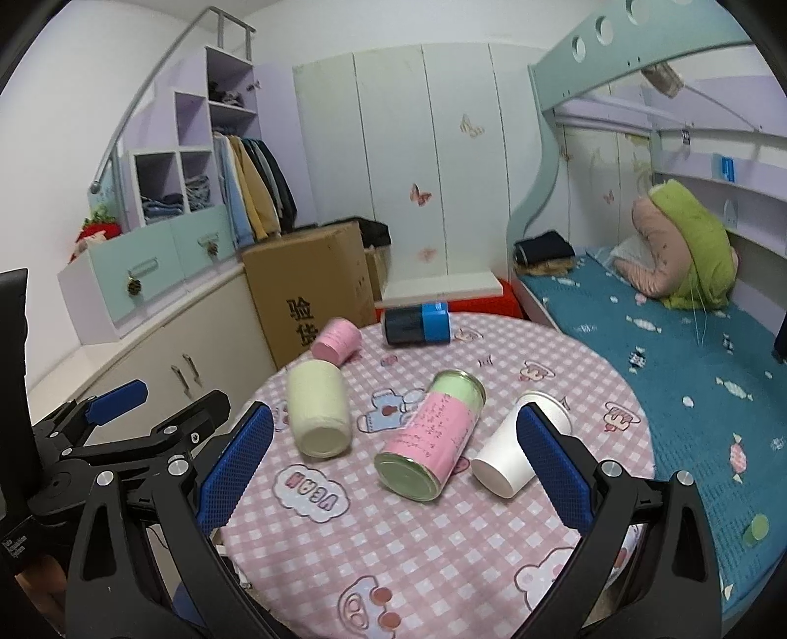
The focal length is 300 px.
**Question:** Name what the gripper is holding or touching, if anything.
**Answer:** Nothing; its jaws are open and empty.

**Question:** what is distance between the cream cup at pixel [317, 412] and the pink checked cloth at pixel [393, 556]
Tell me briefly.
**Answer:** The distance is about 0.164 m.

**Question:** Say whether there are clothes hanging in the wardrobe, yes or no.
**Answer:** Yes, clothes are hanging there.

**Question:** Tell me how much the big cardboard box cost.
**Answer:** The photo can't show what the box cost.

